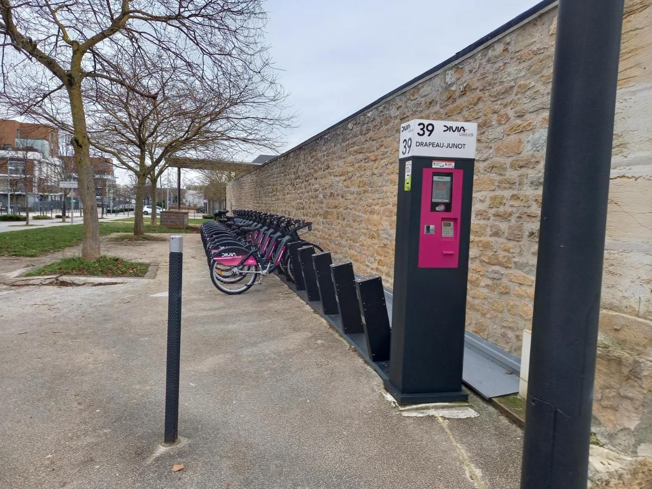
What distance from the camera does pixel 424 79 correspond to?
5.54 metres

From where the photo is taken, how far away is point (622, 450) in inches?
94.5

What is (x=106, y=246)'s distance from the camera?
13.9m

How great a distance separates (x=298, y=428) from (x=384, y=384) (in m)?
0.94

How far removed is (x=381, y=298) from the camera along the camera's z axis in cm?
395

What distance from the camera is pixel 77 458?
2.57m

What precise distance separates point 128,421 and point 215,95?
889 centimetres

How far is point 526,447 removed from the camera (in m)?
1.80

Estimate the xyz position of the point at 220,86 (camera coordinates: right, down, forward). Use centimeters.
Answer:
(-240, -358, 1045)

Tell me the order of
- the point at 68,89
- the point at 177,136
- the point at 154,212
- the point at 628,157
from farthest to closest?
the point at 154,212, the point at 177,136, the point at 68,89, the point at 628,157

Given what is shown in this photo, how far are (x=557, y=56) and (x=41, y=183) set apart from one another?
34.3 meters

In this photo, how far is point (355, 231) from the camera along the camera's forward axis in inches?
298

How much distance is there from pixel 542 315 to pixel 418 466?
1.30 m

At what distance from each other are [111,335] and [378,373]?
2965mm

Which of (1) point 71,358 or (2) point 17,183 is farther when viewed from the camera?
(2) point 17,183

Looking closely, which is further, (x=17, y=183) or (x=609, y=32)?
(x=17, y=183)

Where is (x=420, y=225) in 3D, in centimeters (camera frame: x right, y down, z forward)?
(64, -13, 311)

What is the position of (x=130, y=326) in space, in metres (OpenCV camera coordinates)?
(-2.25, 0.94, 5.31)

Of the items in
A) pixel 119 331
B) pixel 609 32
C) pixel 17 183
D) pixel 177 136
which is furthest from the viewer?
pixel 17 183

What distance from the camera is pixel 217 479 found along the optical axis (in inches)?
94.7

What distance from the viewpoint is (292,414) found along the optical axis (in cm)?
316

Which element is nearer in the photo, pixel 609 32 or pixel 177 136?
pixel 609 32

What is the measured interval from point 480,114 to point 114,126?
46.4 ft
